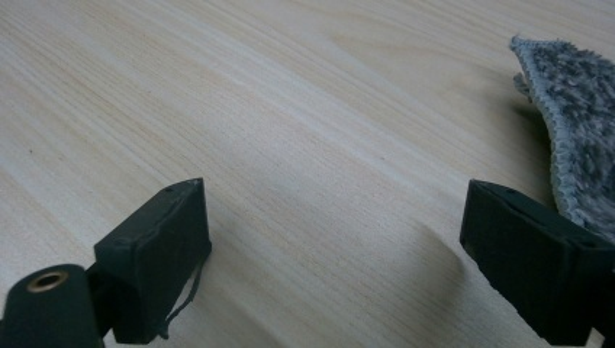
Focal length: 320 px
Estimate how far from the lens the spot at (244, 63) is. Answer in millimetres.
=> 144 millimetres from the camera.
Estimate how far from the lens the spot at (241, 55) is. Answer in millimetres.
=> 146 millimetres from the camera.
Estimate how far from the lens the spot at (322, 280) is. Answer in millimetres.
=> 99 millimetres from the camera.
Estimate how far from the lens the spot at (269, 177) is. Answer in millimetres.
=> 116 millimetres from the camera.
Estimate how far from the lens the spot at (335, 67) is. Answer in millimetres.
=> 145 millimetres from the camera.
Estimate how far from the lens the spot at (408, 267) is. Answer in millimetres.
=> 102 millimetres from the camera.
